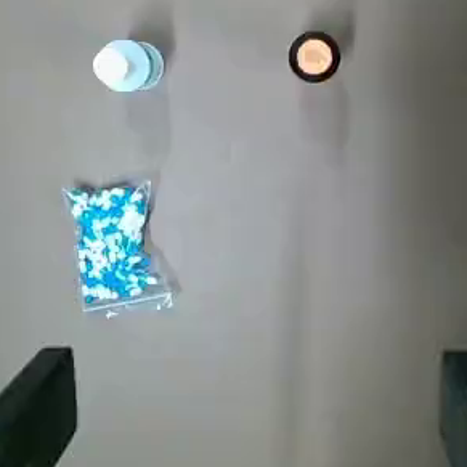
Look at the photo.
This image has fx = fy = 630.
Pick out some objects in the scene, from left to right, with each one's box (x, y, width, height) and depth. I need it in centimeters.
- blue white capsule bag: [64, 181, 109, 135]; 63.1 cm
- white capped bottle: [93, 40, 71, 53]; 51.9 cm

